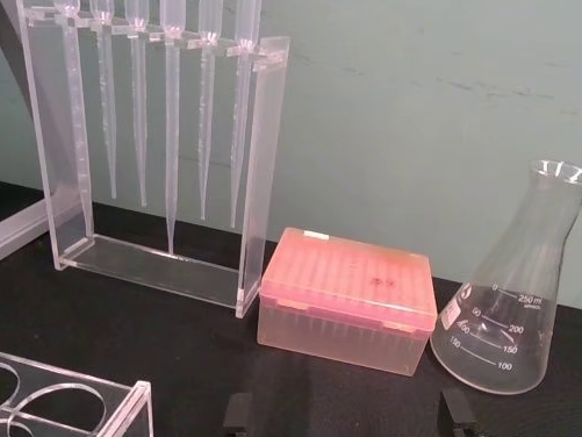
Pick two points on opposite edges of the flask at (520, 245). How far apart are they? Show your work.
Physical size ≈ 15.7 cm
Edge pixels: (477, 390), (546, 160)
Size in the image = √((546 − 477)² + (390 − 160)²) = 240 px
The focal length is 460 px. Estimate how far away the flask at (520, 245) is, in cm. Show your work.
Distance from the camera = focal length × physical size ÷ size in the image = 460 × 15.7 ÷ 240 = 30.1 cm
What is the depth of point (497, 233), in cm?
72.6
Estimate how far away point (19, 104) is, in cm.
74.0
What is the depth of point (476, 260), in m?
0.76
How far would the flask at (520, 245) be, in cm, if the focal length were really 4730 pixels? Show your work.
Distance from the camera = focal length × physical size ÷ size in the image = 4730 × 15.7 ÷ 240 = 309.4 cm
